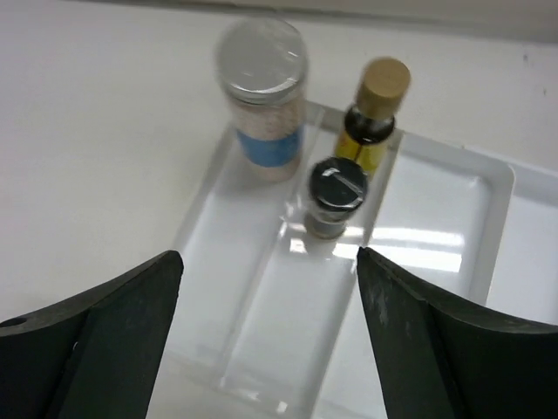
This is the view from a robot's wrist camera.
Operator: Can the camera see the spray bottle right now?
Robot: no
Operator: does the surface at (189, 305) sit further than 50 centimetres away from the lens
Robot: no
Operator: Estimate the distance between the camera and the surface at (479, 30).
Robot: roughly 39.6 centimetres
